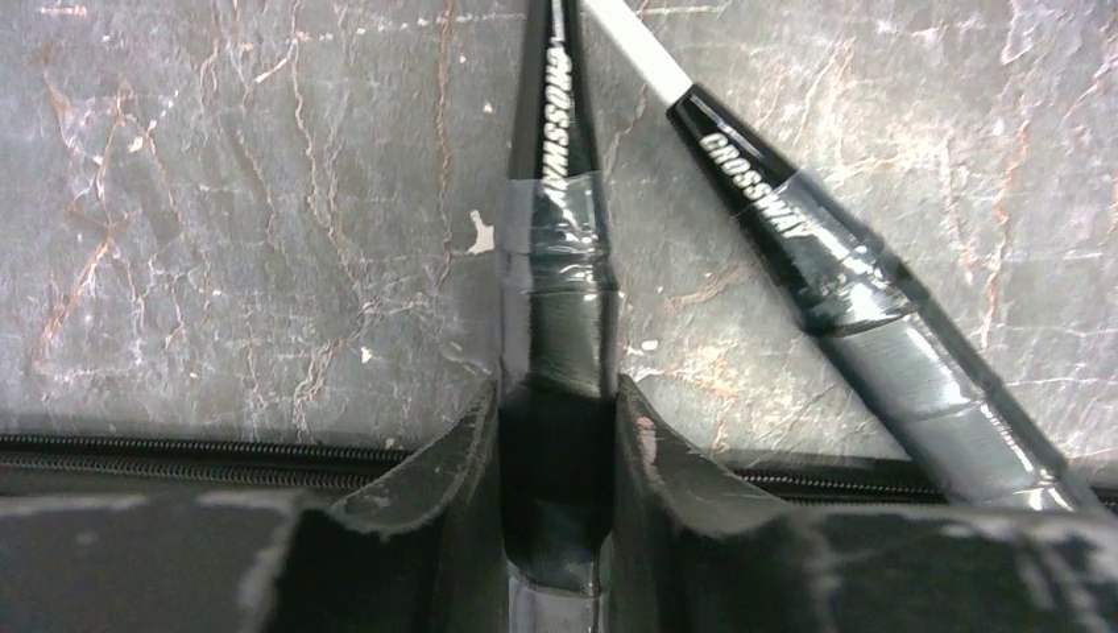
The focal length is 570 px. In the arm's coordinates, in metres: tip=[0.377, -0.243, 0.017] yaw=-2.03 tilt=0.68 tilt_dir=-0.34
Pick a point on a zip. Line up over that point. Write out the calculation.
Zip: pixel (335, 468)
Where the gripper would land: (562, 383)
Gap right in the picture ≈ -0.064 m
Gap up in the picture ≈ -0.025 m
Picture right, in the arm's axes = (cos(yaw), sin(yaw)) = (cos(-2.03), sin(-2.03)) = (-0.443, -0.896)
Picture up, in the arm's axes = (-sin(yaw), cos(yaw)) = (0.896, -0.443)
Move = gap right · picture right + gap up · picture up = -0.064 · (-0.443, -0.896) + (-0.025) · (0.896, -0.443) = (0.006, 0.068) m
Goal = tip + move = (0.377, -0.243) + (0.006, 0.068) = (0.383, -0.175) m
Distance to move = √(0.006² + 0.068²) = 0.068 m
Lined up before moving (within 0.02 m)? 0.068 ≥ 0.02, so no
